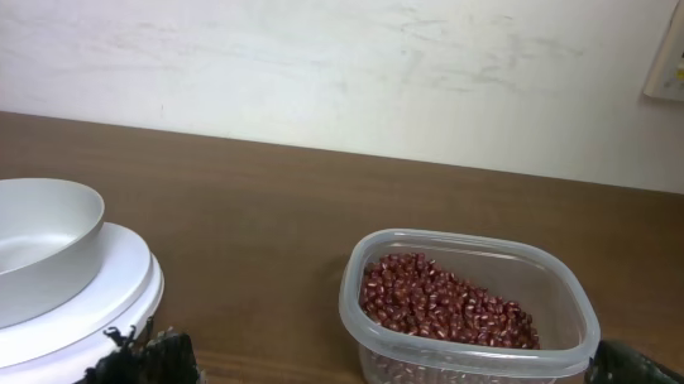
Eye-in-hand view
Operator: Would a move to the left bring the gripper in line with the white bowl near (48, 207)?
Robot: Yes.
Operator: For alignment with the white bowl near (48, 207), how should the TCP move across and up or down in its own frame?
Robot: Left: 0.263 m and down: 0.056 m.
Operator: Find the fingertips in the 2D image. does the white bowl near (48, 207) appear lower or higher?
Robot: Higher.
